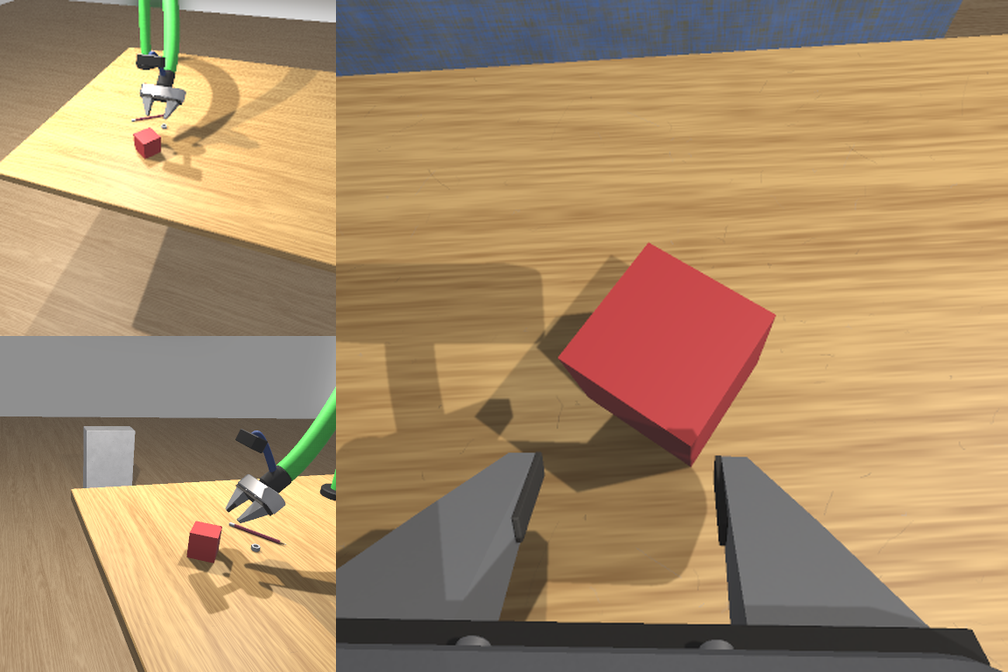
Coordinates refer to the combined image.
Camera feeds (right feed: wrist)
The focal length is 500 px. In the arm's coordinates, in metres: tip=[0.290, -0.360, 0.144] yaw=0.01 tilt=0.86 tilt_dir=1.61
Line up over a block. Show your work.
Block: at (668, 352)
Spot straight below the gripper: (652, 490)
Offset right in the image ≈ 0.007 m
Offset up in the image ≈ 0.039 m
Image right, in the arm's axes = (cos(yaw), sin(yaw)) = (cos(0.01), sin(0.01)) = (1.000, 0.010)
Image up, in the arm's axes = (-sin(yaw), cos(yaw)) = (-0.010, 1.000)
Move = offset right · image right + offset up · image up = 0.007 · (1.000, 0.010) + 0.039 · (-0.010, 1.000) = (0.007, 0.039) m
Goal = tip + move = (0.290, -0.360) + (0.007, 0.039) = (0.297, -0.321) m
Length of the move = √(0.007² + 0.039²) = 0.040 m
Lined up before moving (within 0.02 m)? 0.040 ≥ 0.02, so no
